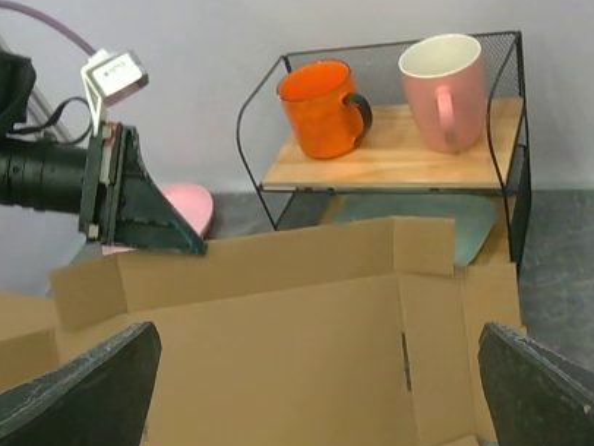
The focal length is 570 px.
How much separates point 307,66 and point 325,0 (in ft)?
0.331

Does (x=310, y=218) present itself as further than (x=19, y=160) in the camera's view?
Yes

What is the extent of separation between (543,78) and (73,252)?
831 millimetres

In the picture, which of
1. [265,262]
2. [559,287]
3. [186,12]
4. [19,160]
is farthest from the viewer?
[186,12]

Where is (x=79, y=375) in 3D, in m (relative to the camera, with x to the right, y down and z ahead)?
(-0.041, 0.029, 0.107)

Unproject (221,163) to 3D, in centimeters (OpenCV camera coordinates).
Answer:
(-12.7, -10.1, 99.3)

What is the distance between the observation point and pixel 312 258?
511mm

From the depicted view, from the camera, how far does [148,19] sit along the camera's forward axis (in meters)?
0.836

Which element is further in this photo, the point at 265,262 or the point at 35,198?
the point at 265,262

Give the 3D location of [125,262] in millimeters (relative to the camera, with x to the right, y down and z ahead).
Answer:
(-148, 34, 499)

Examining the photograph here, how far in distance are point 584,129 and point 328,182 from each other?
1.131ft

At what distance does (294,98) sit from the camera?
2.207ft

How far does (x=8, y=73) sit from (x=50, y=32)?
0.538 meters

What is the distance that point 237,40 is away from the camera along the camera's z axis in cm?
80.7

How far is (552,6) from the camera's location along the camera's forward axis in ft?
2.072

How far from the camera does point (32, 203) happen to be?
461 millimetres

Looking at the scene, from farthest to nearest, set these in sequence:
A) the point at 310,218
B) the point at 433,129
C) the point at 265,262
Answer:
the point at 310,218 → the point at 433,129 → the point at 265,262

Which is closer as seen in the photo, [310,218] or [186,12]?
[186,12]

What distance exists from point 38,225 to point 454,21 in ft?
2.554

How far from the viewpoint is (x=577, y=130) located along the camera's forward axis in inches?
28.42

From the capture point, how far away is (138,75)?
47.6 cm

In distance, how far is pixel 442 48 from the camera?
1.950 feet
